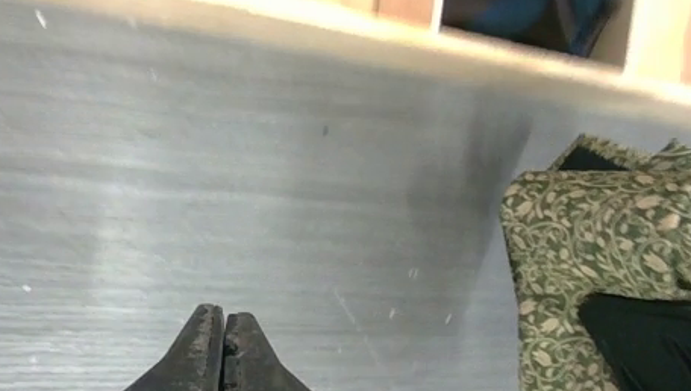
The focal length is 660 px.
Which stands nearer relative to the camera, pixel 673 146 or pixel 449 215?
pixel 673 146

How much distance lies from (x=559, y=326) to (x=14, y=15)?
24.9 cm

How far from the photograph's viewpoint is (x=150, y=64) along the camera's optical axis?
0.878ft

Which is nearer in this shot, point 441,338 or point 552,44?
point 552,44

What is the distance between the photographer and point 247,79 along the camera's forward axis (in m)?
0.289

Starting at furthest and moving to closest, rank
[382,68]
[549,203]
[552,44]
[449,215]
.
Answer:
[449,215], [382,68], [552,44], [549,203]

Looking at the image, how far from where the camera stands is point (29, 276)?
245mm

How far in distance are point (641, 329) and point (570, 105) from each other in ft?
0.527

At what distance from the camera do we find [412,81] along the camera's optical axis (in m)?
0.331

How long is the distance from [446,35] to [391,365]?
159 millimetres

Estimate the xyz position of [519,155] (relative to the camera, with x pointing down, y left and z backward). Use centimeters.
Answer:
(-2.0, -8.8, -36.5)

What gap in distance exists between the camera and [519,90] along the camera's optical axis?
35.4 centimetres

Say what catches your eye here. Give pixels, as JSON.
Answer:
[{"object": "tie", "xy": [612, 264]}]

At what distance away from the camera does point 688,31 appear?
0.417m

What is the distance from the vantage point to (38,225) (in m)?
0.246

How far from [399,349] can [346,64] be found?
14.2 centimetres

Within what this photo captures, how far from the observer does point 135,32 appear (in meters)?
0.264

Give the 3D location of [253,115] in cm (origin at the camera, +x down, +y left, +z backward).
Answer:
(-3.5, 4.2, -29.1)
